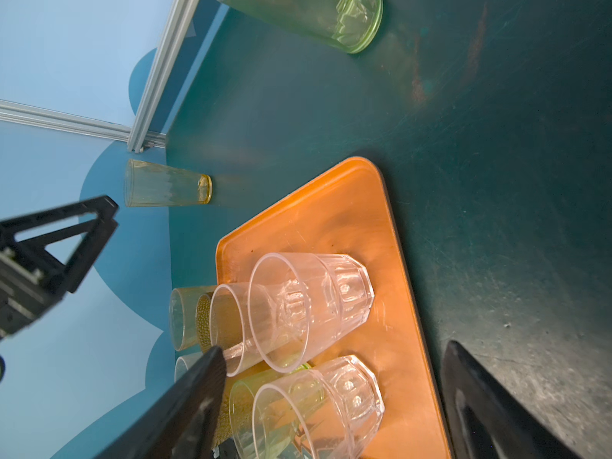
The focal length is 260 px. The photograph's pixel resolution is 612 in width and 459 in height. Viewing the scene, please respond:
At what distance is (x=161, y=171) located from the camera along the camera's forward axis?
1.646 feet

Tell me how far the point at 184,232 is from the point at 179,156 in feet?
0.690

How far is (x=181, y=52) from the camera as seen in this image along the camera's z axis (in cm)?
59.7

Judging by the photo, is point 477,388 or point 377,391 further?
point 377,391

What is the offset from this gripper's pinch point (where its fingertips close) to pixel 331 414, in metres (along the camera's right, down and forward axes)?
(0.013, 0.085, 0.105)

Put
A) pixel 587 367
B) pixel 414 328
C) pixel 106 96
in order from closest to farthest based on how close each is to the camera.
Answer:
1. pixel 587 367
2. pixel 414 328
3. pixel 106 96

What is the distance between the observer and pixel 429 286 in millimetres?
206

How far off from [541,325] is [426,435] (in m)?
0.123

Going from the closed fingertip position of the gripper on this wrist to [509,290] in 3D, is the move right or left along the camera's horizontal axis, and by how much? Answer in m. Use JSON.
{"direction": "right", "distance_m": 0.129}

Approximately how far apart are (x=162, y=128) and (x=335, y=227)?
0.789m

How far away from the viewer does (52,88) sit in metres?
0.663

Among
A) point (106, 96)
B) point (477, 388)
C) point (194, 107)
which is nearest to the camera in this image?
point (477, 388)

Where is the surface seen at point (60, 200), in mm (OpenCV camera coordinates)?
(-627, -73, 718)

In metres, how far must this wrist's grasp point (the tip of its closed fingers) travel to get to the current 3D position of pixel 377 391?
0.179

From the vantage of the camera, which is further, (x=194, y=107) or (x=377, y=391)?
(x=194, y=107)

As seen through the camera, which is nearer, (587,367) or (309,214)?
(587,367)

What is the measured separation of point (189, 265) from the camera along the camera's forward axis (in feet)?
2.205

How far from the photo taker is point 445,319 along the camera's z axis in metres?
0.197

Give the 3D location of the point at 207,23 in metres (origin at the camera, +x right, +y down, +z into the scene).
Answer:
(-0.208, -0.411, 0.541)

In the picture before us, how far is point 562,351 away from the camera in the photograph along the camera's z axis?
0.146 metres

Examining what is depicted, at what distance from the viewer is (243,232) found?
442mm

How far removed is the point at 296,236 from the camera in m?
0.334

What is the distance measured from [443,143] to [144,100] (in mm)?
721

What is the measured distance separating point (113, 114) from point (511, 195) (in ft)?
3.135

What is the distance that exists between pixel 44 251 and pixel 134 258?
25.33 inches

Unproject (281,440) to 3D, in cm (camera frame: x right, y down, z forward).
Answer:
(-2.0, 17.7, 24.8)

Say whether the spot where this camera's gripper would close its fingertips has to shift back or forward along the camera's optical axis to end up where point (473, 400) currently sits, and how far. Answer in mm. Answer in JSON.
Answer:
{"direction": "back", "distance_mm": 22}
